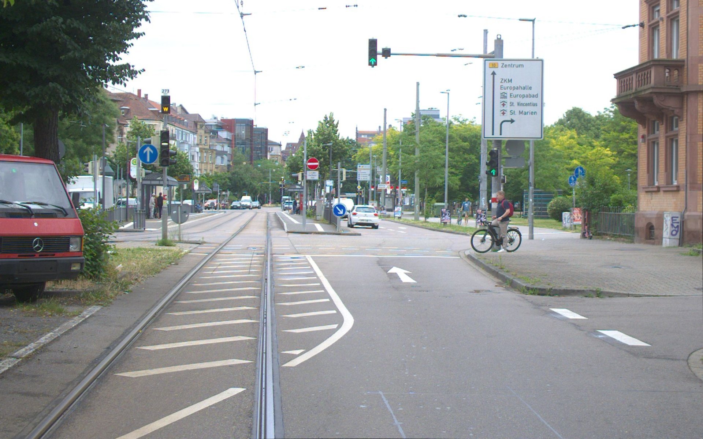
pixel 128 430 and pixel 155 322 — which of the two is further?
pixel 155 322

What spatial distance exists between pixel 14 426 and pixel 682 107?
31.7m

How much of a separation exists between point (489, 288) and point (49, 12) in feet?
28.5

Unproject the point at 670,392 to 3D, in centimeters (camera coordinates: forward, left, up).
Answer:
(1023, -262, -144)

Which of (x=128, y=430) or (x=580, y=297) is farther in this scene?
(x=580, y=297)

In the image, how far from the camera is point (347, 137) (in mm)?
75253

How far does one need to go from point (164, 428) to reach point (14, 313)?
24.8 feet

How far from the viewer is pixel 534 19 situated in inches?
1936

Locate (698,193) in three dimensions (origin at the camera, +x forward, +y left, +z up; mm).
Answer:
(36867, -10276, 620)

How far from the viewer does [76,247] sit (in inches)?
636

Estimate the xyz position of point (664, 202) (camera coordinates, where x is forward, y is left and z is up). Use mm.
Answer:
(40300, -10114, 387)

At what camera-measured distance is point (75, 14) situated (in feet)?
60.4

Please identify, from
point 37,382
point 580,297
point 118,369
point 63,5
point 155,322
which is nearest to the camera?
point 37,382

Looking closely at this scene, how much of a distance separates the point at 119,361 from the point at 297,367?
168 cm

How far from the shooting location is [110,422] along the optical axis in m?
8.49

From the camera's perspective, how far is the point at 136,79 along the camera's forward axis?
1902 cm

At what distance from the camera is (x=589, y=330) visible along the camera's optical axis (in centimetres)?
1487

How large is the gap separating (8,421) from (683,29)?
3375 centimetres

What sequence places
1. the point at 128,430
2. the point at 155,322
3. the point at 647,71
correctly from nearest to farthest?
the point at 128,430
the point at 155,322
the point at 647,71

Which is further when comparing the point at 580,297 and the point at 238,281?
the point at 238,281

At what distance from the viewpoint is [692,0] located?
37580 millimetres

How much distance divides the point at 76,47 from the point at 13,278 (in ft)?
12.9

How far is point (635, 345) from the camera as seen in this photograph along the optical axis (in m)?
13.5
